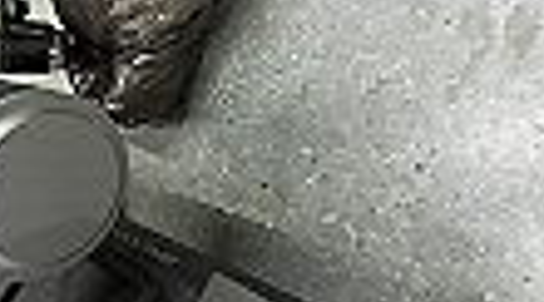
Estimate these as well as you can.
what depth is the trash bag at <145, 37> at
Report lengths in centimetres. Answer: 52.1 centimetres
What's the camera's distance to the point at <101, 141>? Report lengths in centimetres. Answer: 29.9 centimetres
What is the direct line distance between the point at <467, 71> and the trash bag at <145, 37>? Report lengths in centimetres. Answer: 35.1 centimetres
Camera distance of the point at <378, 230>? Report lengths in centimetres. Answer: 47.4 centimetres
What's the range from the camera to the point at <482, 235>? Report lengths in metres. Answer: 0.411 metres
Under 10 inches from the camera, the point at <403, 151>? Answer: no
